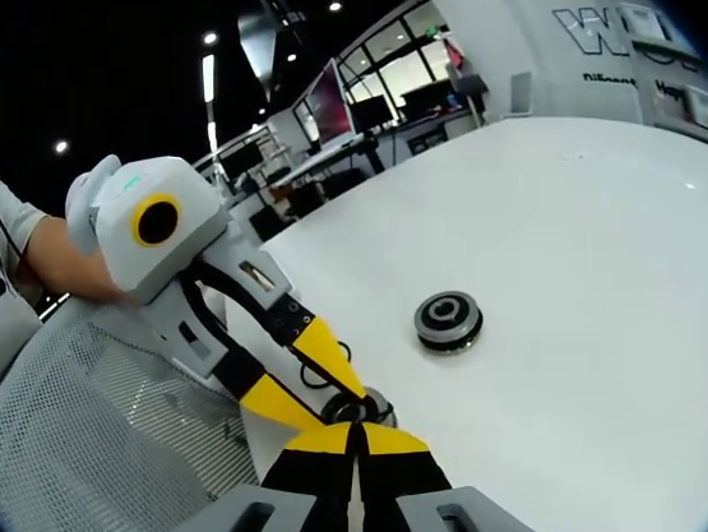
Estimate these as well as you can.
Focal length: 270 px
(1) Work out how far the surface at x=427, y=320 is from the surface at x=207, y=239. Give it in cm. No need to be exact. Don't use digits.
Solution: Fourteen centimetres.
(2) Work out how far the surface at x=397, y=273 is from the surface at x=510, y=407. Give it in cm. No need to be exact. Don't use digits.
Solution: Sixteen centimetres.
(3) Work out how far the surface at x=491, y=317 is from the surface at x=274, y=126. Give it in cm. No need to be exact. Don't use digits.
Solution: Four hundred eighty-one centimetres.
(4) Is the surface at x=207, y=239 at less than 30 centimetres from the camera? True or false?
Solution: True.
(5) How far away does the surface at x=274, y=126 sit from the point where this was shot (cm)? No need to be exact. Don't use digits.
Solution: Four hundred six centimetres.
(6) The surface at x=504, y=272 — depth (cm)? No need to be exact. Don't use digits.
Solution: Nineteen centimetres.
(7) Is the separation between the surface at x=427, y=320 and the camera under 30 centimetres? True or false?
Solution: True.
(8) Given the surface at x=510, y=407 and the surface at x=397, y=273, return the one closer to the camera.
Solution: The surface at x=510, y=407.
